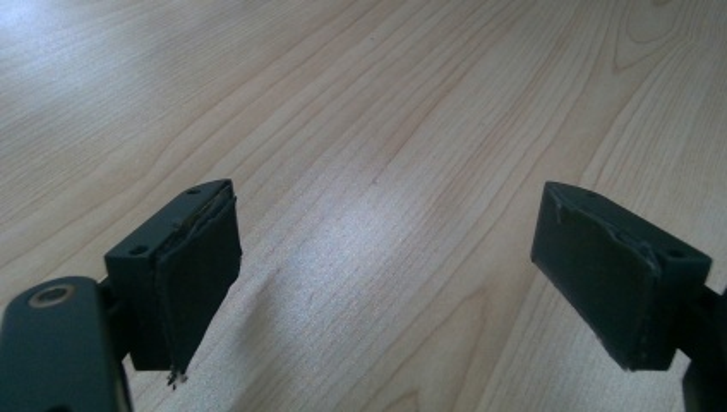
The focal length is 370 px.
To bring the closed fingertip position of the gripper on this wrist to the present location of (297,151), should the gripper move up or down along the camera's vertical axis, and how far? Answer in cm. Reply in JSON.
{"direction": "up", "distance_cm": 2.4}

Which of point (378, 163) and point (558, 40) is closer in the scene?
point (378, 163)

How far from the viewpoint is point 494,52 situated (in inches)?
7.31

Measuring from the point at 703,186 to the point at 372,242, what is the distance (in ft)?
0.456

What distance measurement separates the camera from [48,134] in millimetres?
148

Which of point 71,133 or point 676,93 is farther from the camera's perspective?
point 676,93

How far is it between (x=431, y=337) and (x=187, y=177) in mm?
105

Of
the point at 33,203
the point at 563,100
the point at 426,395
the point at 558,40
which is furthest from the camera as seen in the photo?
the point at 558,40

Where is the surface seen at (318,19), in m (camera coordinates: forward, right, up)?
(0.191, -0.024, 0.096)

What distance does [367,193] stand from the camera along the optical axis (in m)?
0.142

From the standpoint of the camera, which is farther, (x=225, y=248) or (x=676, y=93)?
(x=676, y=93)

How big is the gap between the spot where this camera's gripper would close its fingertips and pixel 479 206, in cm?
4.5

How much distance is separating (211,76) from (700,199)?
0.212 metres

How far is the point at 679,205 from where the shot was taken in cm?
14.6

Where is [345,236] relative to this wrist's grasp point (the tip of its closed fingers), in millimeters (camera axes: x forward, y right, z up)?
(21, -16, -9)

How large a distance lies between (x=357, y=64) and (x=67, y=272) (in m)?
0.141

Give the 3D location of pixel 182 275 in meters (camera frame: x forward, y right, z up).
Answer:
(0.073, -0.036, -0.014)

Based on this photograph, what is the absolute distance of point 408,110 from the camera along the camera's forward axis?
0.536ft

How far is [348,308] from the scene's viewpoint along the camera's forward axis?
0.121 metres

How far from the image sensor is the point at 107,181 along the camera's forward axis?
139mm

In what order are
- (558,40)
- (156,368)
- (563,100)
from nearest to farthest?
(156,368) → (563,100) → (558,40)

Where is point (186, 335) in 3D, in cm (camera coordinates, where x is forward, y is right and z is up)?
(7.5, -3.6, -2.6)

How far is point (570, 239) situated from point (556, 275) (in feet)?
0.038

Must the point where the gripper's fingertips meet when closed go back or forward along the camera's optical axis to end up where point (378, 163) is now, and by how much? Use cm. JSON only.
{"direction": "forward", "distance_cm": 3.7}

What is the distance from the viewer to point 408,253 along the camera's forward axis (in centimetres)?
13.1

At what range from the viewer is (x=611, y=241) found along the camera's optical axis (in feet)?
0.238

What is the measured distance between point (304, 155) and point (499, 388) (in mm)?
106
